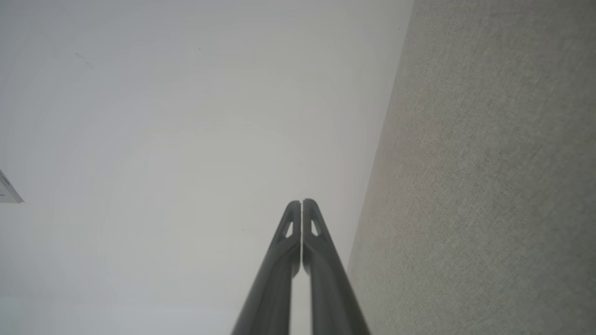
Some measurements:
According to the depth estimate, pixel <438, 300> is 20.9 cm from the camera.
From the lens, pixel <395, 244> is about 30.3 cm away.
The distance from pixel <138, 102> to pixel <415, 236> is 58.7 cm.
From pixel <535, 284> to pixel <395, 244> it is 18.0 cm.
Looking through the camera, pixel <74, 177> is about 56.0 cm away.
